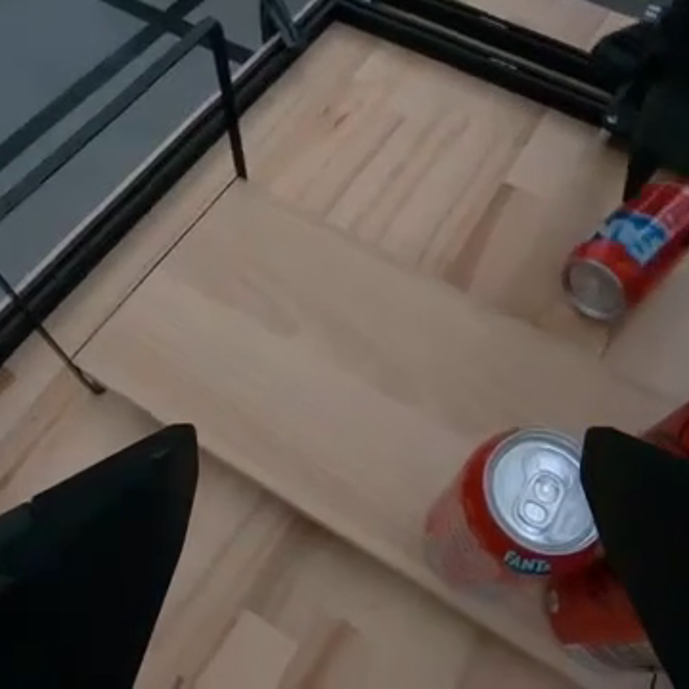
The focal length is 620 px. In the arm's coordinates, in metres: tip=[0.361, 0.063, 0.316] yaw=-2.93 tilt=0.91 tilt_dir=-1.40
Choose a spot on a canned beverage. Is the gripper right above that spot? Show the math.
Canned beverage: at (617, 265)
Spot straight below the gripper: (326, 658)
Gap right in the picture ≈ 0.203 m
Gap up in the picture ≈ 0.248 m
Picture right, in the arm's axes = (cos(yaw), sin(yaw)) = (cos(-2.93), sin(-2.93)) = (-0.978, -0.210)
Picture up, in the arm's axes = (-sin(yaw), cos(yaw)) = (0.210, -0.978)
Move = gap right · picture right + gap up · picture up = 0.203 · (-0.978, -0.210) + 0.248 · (0.210, -0.978) = (-0.146, -0.285) m
Goal = tip + move = (0.361, 0.063) + (-0.146, -0.285) = (0.215, -0.222) m
Distance to move = √((-0.146)² + (-0.285)²) = 0.320 m
Lined up (within 0.02 m)? 0.320 ≥ 0.02, so no
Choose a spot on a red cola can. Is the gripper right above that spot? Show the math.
Red cola can: at (511, 533)
Spot straight below the gripper: (326, 658)
Gap right in the picture ≈ 0.070 m
Gap up in the picture ≈ 0.031 m
Picture right, in the arm's axes = (cos(yaw), sin(yaw)) = (cos(-2.93), sin(-2.93)) = (-0.978, -0.210)
Picture up, in the arm's axes = (-sin(yaw), cos(yaw)) = (0.210, -0.978)
Move = gap right · picture right + gap up · picture up = 0.070 · (-0.978, -0.210) + 0.031 · (0.210, -0.978) = (-0.062, -0.045) m
Goal = tip + move = (0.361, 0.063) + (-0.062, -0.045) = (0.299, 0.018) m
Distance to move = √((-0.062)² + (-0.045)²) = 0.077 m
Lined up (within 0.02 m)? 0.077 ≥ 0.02, so no
